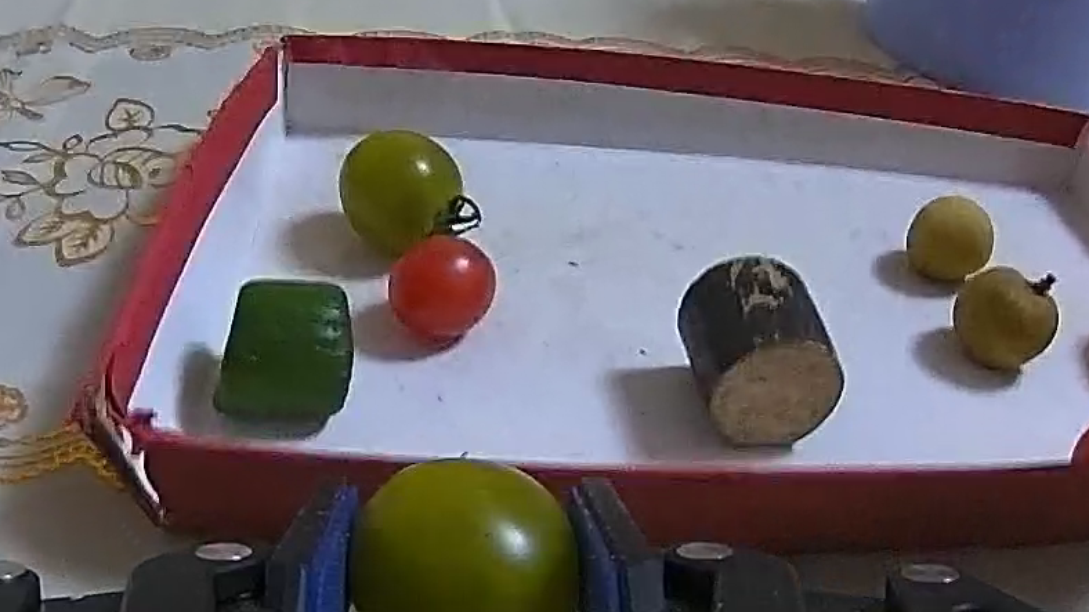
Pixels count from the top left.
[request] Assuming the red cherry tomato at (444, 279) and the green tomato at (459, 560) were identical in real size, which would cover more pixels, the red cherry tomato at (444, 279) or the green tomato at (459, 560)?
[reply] The green tomato
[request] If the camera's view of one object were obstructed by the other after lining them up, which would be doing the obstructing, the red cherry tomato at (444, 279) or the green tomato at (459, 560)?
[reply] The green tomato
